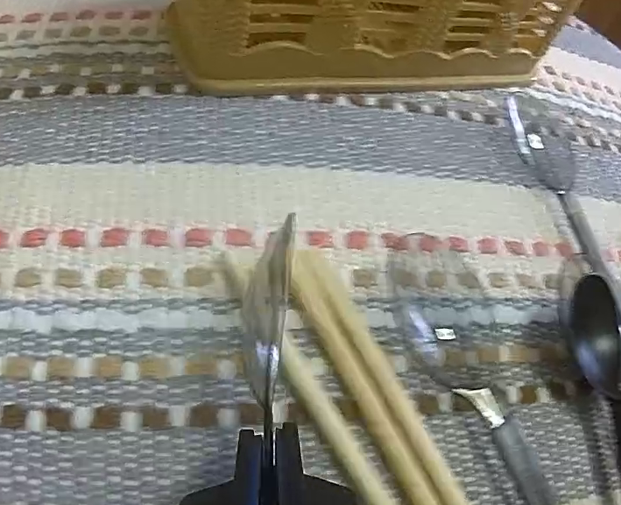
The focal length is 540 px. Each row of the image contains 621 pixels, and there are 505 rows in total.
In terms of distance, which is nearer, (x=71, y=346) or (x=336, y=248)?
(x=71, y=346)

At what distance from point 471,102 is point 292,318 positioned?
0.146 m

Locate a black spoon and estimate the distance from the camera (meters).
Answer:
(600, 335), 0.161 meters

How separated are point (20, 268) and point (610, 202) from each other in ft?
0.810

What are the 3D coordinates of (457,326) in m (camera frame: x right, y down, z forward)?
(0.048, 0.023, 0.170)

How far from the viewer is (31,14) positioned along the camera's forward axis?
0.687 ft

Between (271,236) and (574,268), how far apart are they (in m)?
0.122

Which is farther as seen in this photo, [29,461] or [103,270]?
[103,270]

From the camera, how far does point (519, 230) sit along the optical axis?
0.201 meters

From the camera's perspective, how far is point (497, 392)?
0.160 meters

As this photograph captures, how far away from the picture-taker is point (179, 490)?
0.124 m

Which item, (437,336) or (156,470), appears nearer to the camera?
(156,470)

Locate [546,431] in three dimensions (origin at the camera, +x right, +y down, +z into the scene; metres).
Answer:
(0.078, 0.056, 0.157)

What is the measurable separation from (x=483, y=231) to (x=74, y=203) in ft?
0.474

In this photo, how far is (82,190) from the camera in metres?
0.165

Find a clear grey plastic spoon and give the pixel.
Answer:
(271, 292)

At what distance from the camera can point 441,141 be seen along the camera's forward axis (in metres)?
0.217

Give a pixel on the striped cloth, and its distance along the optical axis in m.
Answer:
(7, 204), 0.155 m

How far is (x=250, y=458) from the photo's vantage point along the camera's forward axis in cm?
10.2

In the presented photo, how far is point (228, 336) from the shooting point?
14.9 cm
